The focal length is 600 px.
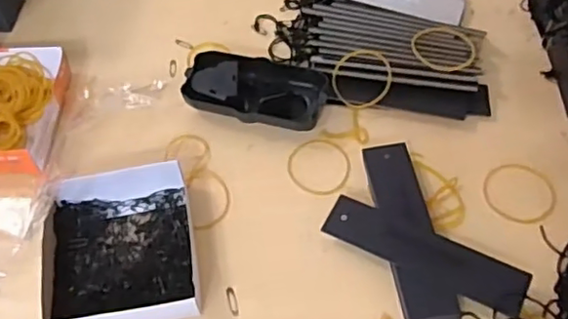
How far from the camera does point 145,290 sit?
0.393 metres

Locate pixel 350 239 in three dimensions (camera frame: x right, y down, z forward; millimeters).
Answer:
(43, 52, 408)

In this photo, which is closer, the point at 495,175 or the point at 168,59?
the point at 495,175

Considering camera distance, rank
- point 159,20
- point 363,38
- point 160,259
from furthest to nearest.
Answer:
1. point 159,20
2. point 363,38
3. point 160,259

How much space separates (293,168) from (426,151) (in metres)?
0.098

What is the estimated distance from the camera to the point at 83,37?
53.9 centimetres

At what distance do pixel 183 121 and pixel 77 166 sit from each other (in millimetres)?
89

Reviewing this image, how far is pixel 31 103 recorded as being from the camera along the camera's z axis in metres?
0.481

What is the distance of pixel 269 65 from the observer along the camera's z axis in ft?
1.592

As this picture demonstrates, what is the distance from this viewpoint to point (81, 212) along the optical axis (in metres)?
0.427

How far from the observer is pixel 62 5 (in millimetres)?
569

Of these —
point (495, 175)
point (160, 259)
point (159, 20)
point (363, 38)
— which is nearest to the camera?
point (160, 259)

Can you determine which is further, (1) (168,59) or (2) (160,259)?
(1) (168,59)

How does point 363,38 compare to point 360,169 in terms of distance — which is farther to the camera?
point 363,38

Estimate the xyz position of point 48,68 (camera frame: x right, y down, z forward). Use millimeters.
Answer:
(-198, -76, 489)

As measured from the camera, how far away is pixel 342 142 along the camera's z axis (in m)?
0.464

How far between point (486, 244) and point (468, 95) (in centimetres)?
12.2

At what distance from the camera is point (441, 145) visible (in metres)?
0.459

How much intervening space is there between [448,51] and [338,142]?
11.6 centimetres

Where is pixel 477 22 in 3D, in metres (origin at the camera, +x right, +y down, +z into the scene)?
(0.168, -0.119, 0.535)

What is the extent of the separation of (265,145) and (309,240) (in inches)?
3.31

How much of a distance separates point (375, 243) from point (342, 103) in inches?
4.84

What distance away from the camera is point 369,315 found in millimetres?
390
